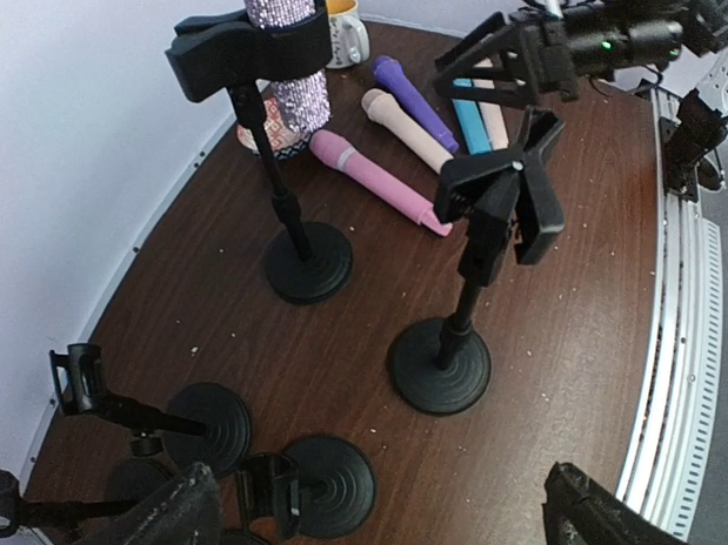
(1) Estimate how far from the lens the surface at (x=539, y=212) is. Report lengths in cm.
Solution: Approximately 13.2 centimeters.
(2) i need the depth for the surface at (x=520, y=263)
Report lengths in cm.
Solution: Approximately 14.7 centimeters.
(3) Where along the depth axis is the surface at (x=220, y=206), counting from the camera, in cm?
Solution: Approximately 54.9 centimeters.
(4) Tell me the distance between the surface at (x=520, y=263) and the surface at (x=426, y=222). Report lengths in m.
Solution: Approximately 0.346 meters.
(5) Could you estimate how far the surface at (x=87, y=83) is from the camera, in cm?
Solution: Approximately 37.9 centimeters.
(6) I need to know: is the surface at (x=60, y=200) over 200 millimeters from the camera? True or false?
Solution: True.
